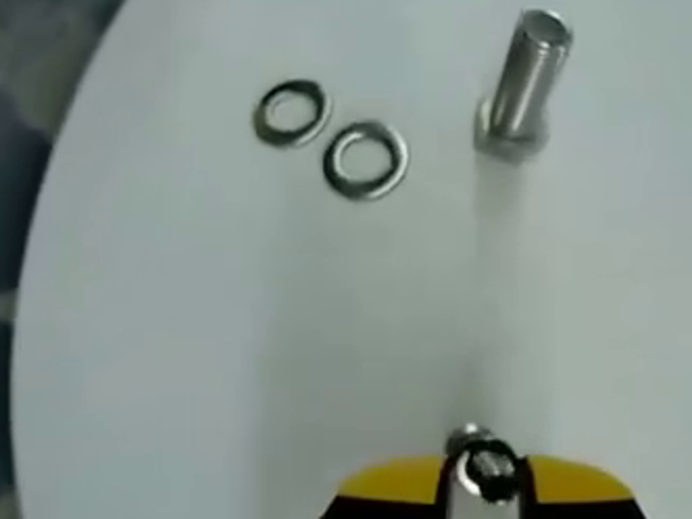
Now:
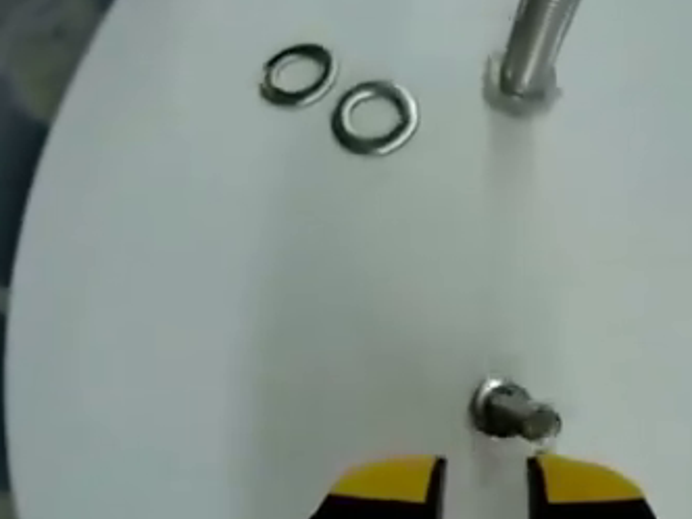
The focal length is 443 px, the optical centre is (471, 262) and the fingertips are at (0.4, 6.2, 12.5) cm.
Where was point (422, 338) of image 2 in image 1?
[410, 374]
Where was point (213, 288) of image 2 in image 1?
[211, 323]
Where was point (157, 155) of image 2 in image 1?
[155, 189]
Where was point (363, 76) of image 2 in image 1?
[356, 115]
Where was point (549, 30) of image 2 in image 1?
[538, 81]
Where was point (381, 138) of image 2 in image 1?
[372, 181]
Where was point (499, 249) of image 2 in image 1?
[485, 293]
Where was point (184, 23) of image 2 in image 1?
[180, 52]
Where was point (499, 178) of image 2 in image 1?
[488, 219]
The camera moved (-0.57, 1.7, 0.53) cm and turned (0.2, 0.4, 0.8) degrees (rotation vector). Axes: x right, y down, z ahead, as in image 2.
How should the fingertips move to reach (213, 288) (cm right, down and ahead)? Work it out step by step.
Match in image 1: (211, 323)
Lens distortion: too large to triangulate
Estimated depth ≈ 14.4 cm
Right of the camera ≈ -9.5 cm
Down from the camera ≈ 1.0 cm
Offset = (right, down, depth) - fingertips = (-9.5, 1.0, 14.4) - (0.4, 6.2, 12.5) = (-9.9, -5.2, 1.9) cm
Between the fingers? no
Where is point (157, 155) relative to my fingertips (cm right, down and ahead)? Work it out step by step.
Match in image 1: (155, 189)
Lens distortion: too large to triangulate
Estimated depth ≈ 15.4 cm
Right of the camera ≈ -13.7 cm
Down from the camera ≈ -4.7 cm
Offset = (right, down, depth) - fingertips = (-13.7, -4.7, 15.4) - (0.4, 6.2, 12.5) = (-14.1, -10.9, 2.9) cm
Between the fingers? no
